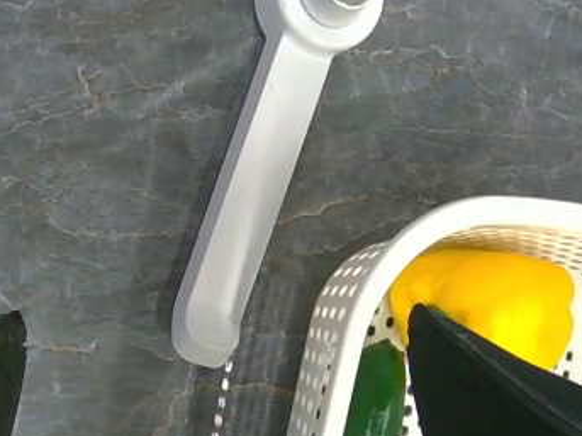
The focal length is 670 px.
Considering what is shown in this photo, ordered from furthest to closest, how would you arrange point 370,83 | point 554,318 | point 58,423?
1. point 370,83
2. point 554,318
3. point 58,423

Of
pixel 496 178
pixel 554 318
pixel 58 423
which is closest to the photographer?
pixel 58 423

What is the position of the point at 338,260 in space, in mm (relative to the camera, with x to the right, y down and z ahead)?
(25, 23, 360)

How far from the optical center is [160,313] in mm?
324

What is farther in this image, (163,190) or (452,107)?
(452,107)

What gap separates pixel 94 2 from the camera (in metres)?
0.305

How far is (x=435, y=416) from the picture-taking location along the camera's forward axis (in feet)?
0.432

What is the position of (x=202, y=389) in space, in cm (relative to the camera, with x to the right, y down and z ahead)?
(-4.5, 8.8, 33.4)

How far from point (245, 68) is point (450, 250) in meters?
0.137

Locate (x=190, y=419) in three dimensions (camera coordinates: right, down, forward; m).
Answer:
(-0.051, 0.103, 0.333)

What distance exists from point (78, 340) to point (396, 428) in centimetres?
16.2

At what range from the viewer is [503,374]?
10.7cm

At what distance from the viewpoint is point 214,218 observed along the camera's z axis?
315 millimetres

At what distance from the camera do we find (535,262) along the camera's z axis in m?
0.336

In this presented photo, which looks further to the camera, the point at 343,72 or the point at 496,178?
the point at 496,178

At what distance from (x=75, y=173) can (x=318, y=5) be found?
0.136m

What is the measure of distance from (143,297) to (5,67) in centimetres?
12.5

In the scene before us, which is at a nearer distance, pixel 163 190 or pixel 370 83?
pixel 163 190

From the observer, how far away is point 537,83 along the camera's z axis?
40.4 centimetres

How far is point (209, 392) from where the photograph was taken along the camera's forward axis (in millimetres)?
336

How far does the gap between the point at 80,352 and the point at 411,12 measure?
248 millimetres

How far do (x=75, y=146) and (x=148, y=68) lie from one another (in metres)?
0.051

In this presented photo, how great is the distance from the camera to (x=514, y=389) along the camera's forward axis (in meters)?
0.100
